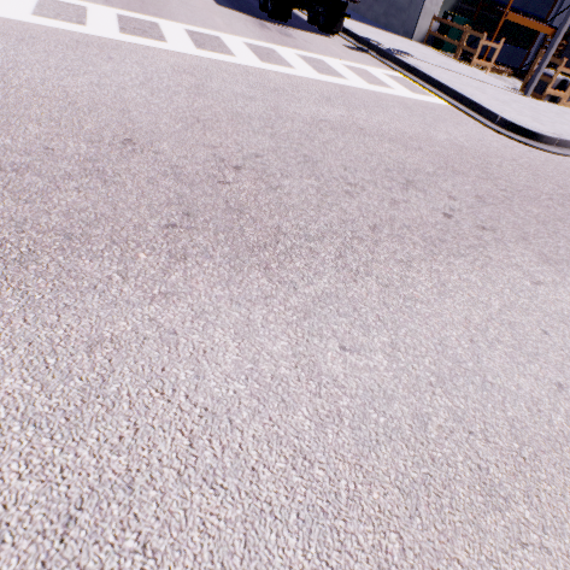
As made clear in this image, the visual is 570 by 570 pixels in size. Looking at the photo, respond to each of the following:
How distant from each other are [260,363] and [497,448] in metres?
1.59

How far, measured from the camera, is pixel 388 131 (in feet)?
23.7

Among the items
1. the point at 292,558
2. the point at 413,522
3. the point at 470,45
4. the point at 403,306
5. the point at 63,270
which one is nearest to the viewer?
the point at 292,558

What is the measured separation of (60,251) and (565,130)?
1244 cm

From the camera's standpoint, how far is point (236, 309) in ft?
9.15

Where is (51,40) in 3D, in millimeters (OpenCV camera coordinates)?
(-3621, -3784, 6783)

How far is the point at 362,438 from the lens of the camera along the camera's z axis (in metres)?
2.14

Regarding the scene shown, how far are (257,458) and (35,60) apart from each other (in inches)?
253

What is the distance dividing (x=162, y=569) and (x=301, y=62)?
1106cm

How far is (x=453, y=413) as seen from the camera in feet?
7.85

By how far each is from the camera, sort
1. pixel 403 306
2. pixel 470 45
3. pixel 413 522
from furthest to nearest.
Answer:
pixel 470 45, pixel 403 306, pixel 413 522

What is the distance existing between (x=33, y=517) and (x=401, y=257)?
338 cm

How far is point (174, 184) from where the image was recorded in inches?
158

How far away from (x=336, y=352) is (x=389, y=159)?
4.35 meters

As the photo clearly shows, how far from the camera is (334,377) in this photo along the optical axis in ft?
8.05

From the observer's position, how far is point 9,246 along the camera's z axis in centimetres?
285

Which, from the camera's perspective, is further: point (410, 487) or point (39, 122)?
point (39, 122)

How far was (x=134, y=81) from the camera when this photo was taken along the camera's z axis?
6.16 meters

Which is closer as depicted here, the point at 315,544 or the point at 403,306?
the point at 315,544

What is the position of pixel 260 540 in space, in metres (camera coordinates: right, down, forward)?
(-0.11, 1.15, 1.64)

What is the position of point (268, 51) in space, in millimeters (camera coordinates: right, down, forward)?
(-355, -5761, 10292)

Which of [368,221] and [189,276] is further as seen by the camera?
[368,221]

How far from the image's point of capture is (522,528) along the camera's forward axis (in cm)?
187
